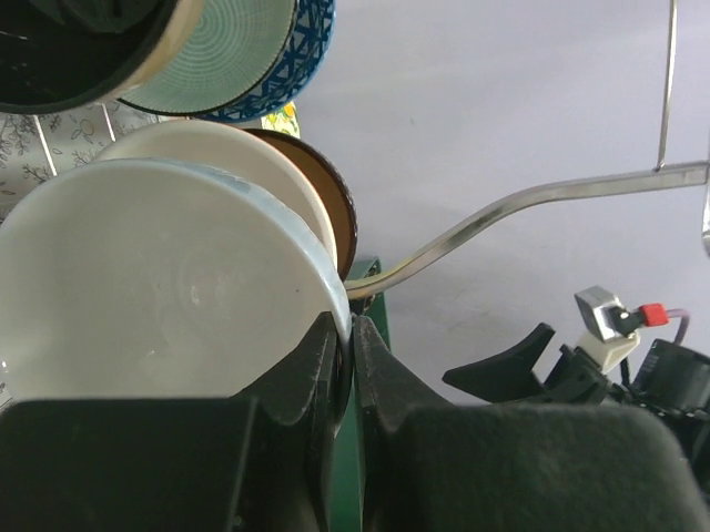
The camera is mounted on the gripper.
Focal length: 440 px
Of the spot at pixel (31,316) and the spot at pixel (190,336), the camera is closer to the spot at pixel (31,316).
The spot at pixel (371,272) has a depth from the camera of 56.9 cm.
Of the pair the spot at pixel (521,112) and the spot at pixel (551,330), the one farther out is the spot at pixel (521,112).
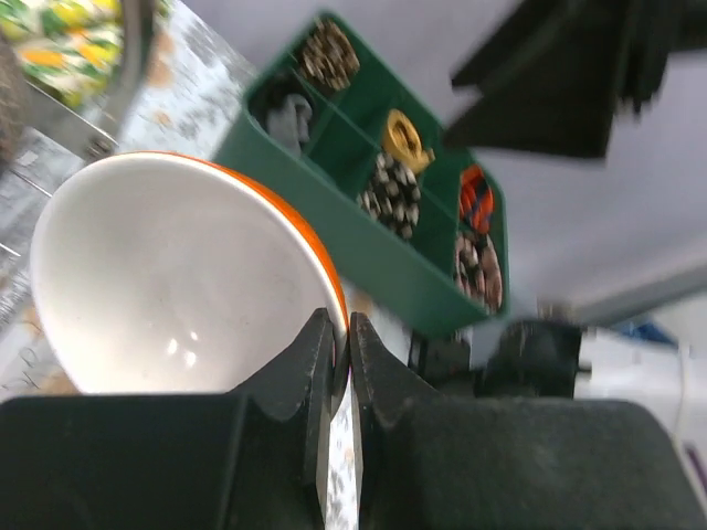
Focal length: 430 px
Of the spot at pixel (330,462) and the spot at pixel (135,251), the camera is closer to the spot at pixel (135,251).
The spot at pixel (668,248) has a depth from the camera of 57.6 cm.
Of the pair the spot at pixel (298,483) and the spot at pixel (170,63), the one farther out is the spot at pixel (170,63).
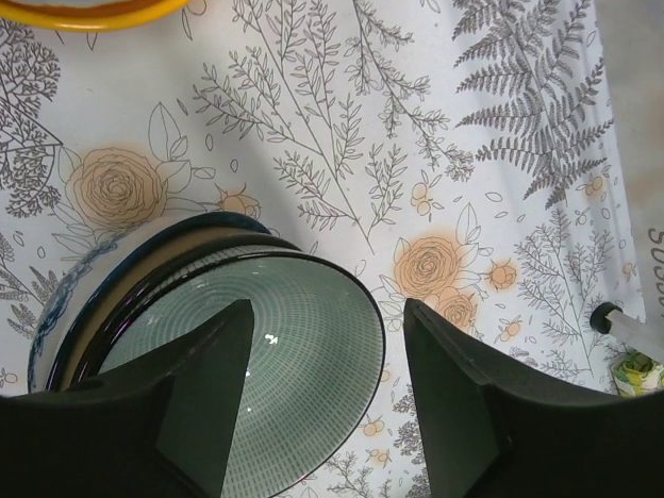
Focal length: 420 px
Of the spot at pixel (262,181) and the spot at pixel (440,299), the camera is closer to the spot at pixel (262,181).
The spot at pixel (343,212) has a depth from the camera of 22.6 cm.
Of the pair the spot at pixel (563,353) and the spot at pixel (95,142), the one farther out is the spot at pixel (563,353).
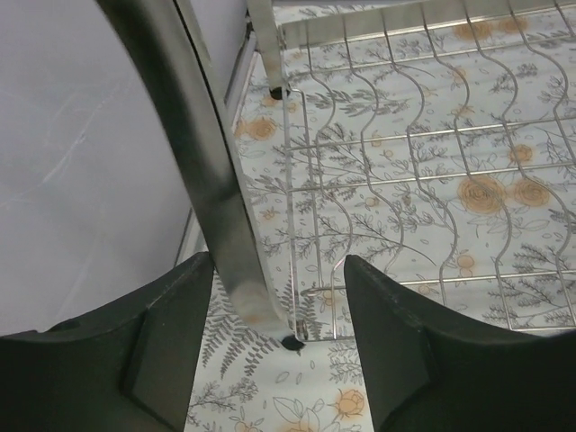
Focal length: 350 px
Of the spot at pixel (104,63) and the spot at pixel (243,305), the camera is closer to the spot at pixel (243,305).
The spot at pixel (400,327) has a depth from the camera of 8.3 cm.
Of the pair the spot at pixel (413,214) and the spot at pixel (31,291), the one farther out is the spot at pixel (413,214).
